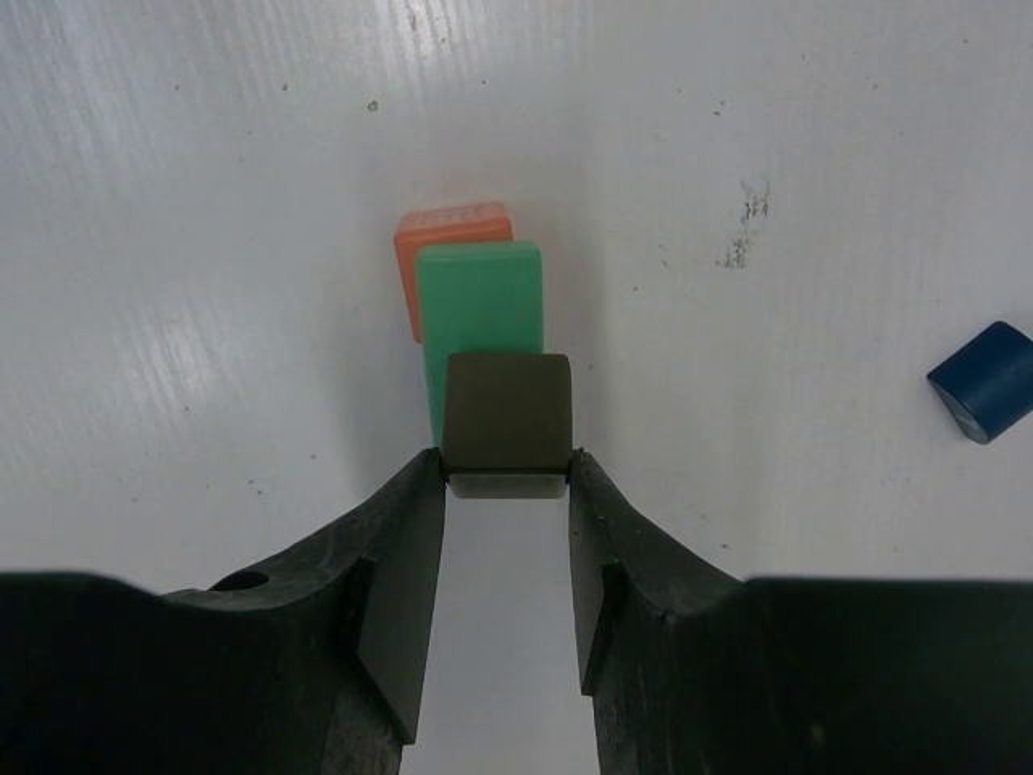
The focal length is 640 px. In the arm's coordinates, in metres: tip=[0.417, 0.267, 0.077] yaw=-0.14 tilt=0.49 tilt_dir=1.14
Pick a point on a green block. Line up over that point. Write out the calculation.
Green block: pixel (480, 299)
Spot straight below the gripper: (506, 464)
Gap right in the picture ≈ -0.003 m
Gap up in the picture ≈ 0.036 m
Picture right, in the arm's axes = (cos(yaw), sin(yaw)) = (cos(-0.14), sin(-0.14)) = (0.990, -0.140)
Picture up, in the arm's axes = (-sin(yaw), cos(yaw)) = (0.140, 0.990)
Move = gap right * picture right + gap up * picture up = -0.003 * (0.990, -0.140) + 0.036 * (0.140, 0.990) = (0.002, 0.036) m
Target = tip + move = (0.417, 0.267) + (0.002, 0.036) = (0.419, 0.303) m
Length of the move = sqrt(0.002^2 + 0.036^2) = 0.036 m
Already lined up (within 0.02 m)? 0.036 >= 0.02, so no
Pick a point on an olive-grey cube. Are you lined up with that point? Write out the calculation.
Olive-grey cube: pixel (507, 410)
Spot straight below the gripper: (506, 464)
Gap right in the picture ≈ 0.001 m
Gap up in the picture ≈ 0.013 m
Picture right, in the arm's axes = (cos(yaw), sin(yaw)) = (cos(-0.14), sin(-0.14)) = (0.990, -0.140)
Picture up, in the arm's axes = (-sin(yaw), cos(yaw)) = (0.140, 0.990)
Move = gap right * picture right + gap up * picture up = 0.001 * (0.990, -0.140) + 0.013 * (0.140, 0.990) = (0.003, 0.013) m
Target = tip + move = (0.417, 0.267) + (0.003, 0.013) = (0.420, 0.280) m
Length of the move = sqrt(0.003^2 + 0.013^2) = 0.013 m
Lined up (within 0.02 m)? 0.013 < 0.02, so yes
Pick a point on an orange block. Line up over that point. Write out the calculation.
Orange block: pixel (443, 233)
Spot straight below the gripper: (506, 464)
Gap right in the picture ≈ -0.011 m
Gap up in the picture ≈ 0.049 m
Picture right, in the arm's axes = (cos(yaw), sin(yaw)) = (cos(-0.14), sin(-0.14)) = (0.990, -0.140)
Picture up, in the arm's axes = (-sin(yaw), cos(yaw)) = (0.140, 0.990)
Move = gap right * picture right + gap up * picture up = -0.011 * (0.990, -0.140) + 0.049 * (0.140, 0.990) = (-0.004, 0.050) m
Target = tip + move = (0.417, 0.267) + (-0.004, 0.050) = (0.413, 0.317) m
Length of the move = sqrt((-0.004)^2 + 0.050^2) = 0.050 m
Already lined up (within 0.02 m)? 0.050 >= 0.02, so no
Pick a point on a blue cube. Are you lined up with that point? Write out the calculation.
Blue cube: pixel (985, 380)
Spot straight below the gripper: (506, 464)
Gap right in the picture ≈ 0.170 m
Gap up in the picture ≈ -0.007 m, after correcting for the viewing angle (in raw pixels, the point is above the landing spot)
Picture right, in the arm's axes = (cos(yaw), sin(yaw)) = (cos(-0.14), sin(-0.14)) = (0.990, -0.140)
Picture up, in the arm's axes = (-sin(yaw), cos(yaw)) = (0.140, 0.990)
Move = gap right * picture right + gap up * picture up = 0.170 * (0.990, -0.140) + (-0.007) * (0.140, 0.990) = (0.167, -0.031) m
Target = tip + move = (0.417, 0.267) + (0.167, -0.031) = (0.584, 0.236) m
Length of the move = sqrt(0.167^2 + (-0.031)^2) = 0.170 m
Lined up (within 0.02 m)? 0.170 >= 0.02, so no
